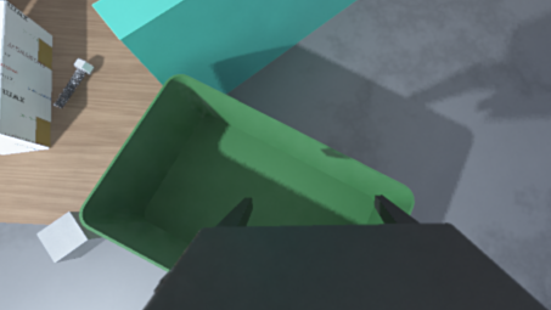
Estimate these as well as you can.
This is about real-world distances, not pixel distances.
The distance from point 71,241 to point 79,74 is 145 millimeters.
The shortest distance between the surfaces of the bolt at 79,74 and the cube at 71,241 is 95 millimeters.
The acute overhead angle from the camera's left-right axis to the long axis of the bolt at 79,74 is 66 degrees.
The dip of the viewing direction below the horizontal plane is 78 degrees.
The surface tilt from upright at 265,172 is 90 degrees.
